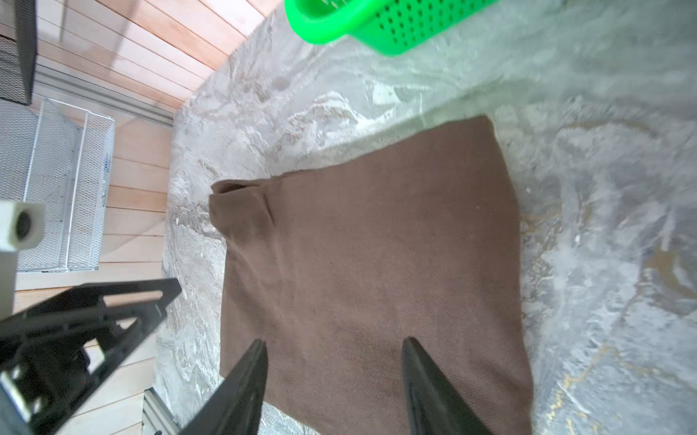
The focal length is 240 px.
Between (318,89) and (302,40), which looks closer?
(318,89)

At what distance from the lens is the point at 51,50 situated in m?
0.517

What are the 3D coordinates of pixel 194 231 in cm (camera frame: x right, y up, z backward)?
(-29.7, -3.5, -53.2)

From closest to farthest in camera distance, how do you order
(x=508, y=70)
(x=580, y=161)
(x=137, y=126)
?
(x=580, y=161) → (x=508, y=70) → (x=137, y=126)

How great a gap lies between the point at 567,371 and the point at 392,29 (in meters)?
0.244

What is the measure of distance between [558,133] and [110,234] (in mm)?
880

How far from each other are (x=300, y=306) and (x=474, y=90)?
0.229 meters

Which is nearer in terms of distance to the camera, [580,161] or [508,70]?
[580,161]

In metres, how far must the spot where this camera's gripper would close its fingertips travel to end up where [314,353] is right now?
0.142

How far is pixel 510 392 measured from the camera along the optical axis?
14.3cm

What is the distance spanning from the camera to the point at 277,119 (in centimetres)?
36.3

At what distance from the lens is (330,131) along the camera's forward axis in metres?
0.289

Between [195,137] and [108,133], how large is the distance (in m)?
0.190

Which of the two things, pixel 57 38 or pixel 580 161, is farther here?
pixel 57 38

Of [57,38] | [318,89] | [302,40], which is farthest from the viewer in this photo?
[57,38]

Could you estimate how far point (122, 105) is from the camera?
65.7 centimetres

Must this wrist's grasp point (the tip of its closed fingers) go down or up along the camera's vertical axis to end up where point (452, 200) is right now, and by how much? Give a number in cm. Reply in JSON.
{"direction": "up", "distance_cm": 5.9}

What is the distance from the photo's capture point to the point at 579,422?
0.139m

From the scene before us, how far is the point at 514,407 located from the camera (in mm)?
142

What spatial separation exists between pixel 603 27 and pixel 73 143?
2.652ft

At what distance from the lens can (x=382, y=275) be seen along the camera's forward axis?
184 mm

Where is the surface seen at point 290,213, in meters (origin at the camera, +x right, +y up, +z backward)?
(-0.042, 0.000, -0.249)

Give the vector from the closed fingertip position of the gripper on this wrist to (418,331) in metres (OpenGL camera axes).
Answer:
(0.062, -0.027, -0.076)

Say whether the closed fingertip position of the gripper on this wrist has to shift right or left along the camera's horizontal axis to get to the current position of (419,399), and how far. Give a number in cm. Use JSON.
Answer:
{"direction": "right", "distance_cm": 3.0}

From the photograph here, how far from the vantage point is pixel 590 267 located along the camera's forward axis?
141mm

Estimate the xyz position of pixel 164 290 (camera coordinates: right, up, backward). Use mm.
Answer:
(-154, -67, -226)

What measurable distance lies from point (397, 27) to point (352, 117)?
0.094 meters
